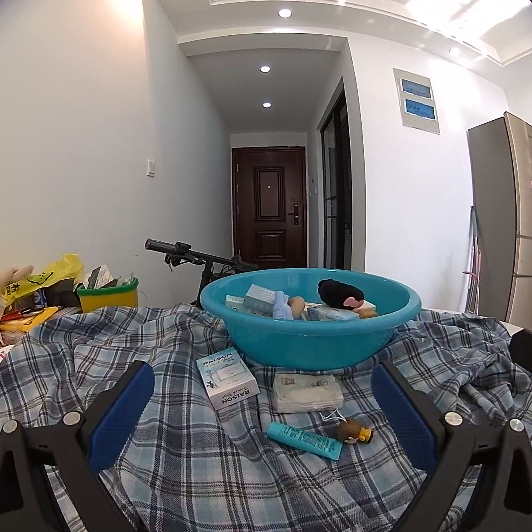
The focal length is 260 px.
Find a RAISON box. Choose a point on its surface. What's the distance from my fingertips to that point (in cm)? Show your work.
Where the fingertips would meet: pixel (262, 355), depth ≈ 13.1 cm
RAISON box: pixel (227, 377), depth ≈ 28.7 cm
Ahead = object depth - fingertip depth = 28.7 - 13.1 = 15.6 cm
Right of the fingertips ≈ -4.1 cm
Down from the fingertips ≈ 6.9 cm
Total distance = √(ahead² + right² + down²) = √(15.6² + (-4.1)² + 6.9²) = 17.5 cm
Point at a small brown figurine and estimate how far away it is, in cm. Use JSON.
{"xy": [354, 430], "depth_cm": 20.4}
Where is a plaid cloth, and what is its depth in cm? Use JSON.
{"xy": [196, 480], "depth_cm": 16.4}
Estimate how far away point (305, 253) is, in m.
4.297
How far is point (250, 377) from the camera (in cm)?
28.0
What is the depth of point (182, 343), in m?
0.381
